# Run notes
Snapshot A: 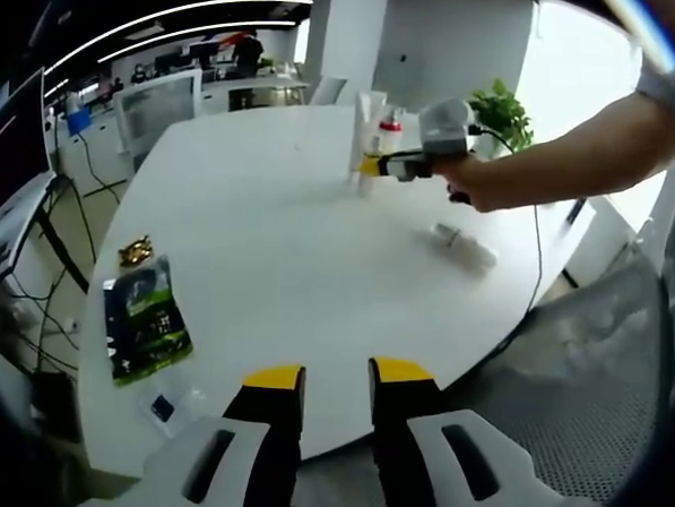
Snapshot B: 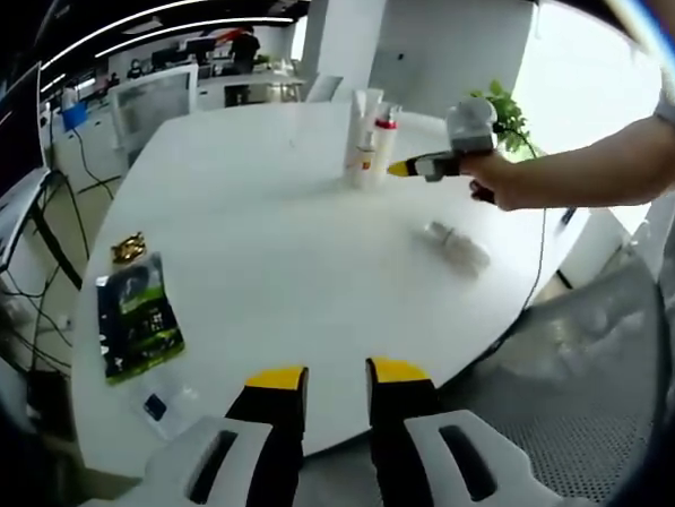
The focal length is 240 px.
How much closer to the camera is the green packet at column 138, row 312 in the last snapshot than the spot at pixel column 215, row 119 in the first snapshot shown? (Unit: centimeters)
57.4
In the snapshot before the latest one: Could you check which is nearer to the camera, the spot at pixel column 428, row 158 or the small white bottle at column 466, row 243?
spot at pixel column 428, row 158
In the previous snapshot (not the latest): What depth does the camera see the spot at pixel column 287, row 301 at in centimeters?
25.5
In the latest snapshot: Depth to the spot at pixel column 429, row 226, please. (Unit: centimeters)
36.9
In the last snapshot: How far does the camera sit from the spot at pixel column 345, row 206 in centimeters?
39.1
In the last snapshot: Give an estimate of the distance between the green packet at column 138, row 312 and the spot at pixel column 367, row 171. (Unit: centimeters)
41.1
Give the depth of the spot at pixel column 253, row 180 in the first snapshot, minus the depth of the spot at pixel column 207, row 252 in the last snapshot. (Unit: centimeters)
15.1
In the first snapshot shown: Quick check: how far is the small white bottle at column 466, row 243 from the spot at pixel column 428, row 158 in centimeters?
14.4
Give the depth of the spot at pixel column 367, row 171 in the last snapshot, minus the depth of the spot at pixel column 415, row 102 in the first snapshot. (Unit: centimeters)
-217.5
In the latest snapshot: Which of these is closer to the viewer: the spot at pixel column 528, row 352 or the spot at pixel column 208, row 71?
spot at pixel column 528, row 352
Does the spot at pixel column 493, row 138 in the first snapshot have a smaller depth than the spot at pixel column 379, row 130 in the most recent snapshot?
no
